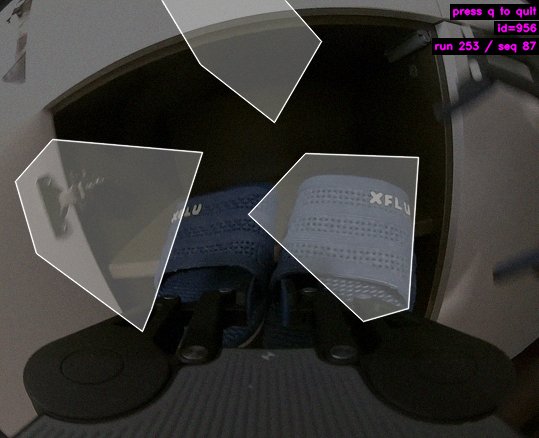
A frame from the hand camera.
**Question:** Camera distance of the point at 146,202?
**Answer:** 372 mm

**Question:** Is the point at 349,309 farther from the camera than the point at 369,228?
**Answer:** nope

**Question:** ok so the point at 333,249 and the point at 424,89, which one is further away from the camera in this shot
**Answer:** the point at 424,89

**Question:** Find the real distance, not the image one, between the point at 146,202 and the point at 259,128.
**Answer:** 266 mm

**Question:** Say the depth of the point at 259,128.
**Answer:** 488 mm

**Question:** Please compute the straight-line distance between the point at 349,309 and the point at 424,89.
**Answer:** 238 mm

